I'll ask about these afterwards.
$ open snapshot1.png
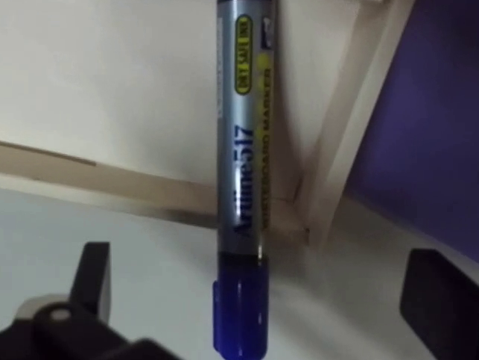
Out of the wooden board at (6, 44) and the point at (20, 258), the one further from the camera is the point at (20, 258).
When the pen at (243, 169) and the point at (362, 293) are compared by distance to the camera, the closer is the pen at (243, 169).
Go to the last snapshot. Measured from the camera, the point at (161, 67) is 19.9 cm away.
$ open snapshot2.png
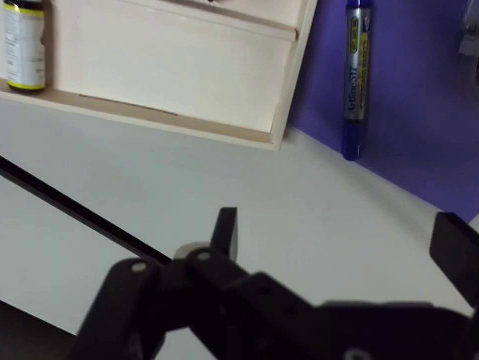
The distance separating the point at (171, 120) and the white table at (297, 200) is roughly 14.2 cm.
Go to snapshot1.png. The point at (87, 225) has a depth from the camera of 22.7 cm.
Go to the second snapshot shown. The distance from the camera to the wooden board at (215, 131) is 30.2 cm.
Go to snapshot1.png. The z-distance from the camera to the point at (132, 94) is 20.2 cm.
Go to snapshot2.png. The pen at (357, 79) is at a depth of 28.7 cm.
